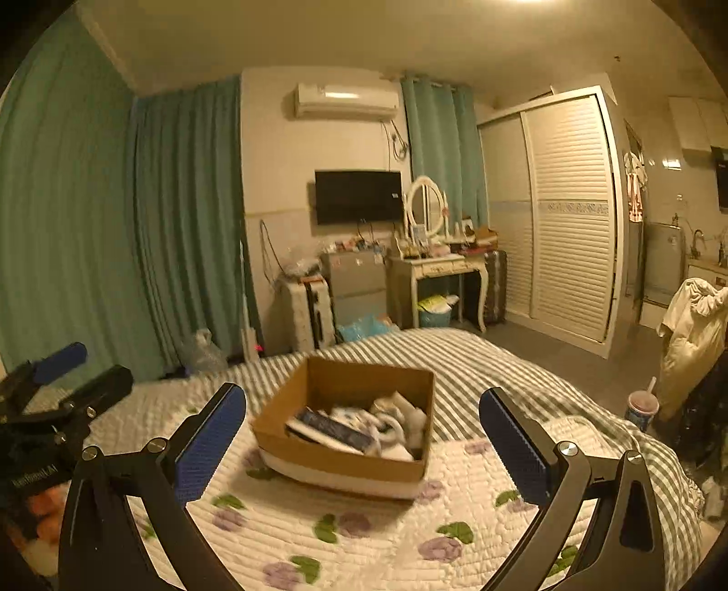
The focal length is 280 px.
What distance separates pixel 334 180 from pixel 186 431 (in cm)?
214.0

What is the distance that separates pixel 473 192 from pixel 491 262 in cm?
75.1

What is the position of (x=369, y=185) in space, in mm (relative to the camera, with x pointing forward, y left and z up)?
(2075, -46, 945)

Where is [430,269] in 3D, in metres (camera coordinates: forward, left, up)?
(2.015, -0.491, 0.263)

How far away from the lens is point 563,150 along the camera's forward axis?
149.2 cm

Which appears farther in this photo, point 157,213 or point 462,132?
point 462,132

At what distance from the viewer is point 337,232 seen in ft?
6.994

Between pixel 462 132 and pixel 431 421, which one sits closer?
pixel 431 421

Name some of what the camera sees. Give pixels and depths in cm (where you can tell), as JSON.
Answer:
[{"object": "dressing table", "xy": [437, 268], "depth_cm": 203.1}, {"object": "grey striped blanket", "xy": [455, 355], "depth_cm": 61.7}, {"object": "wardrobe", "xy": [569, 214], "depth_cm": 163.4}, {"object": "cup", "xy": [642, 409]}]

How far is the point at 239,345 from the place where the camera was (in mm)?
2110

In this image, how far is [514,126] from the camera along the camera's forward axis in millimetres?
1863

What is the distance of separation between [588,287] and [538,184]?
36.69 inches

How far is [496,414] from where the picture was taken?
0.092m

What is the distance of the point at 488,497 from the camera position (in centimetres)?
26.9

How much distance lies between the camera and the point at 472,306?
94.14 inches

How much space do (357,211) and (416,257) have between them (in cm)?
57.5

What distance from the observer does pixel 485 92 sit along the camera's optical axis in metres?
2.192

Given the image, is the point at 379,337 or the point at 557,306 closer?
the point at 379,337
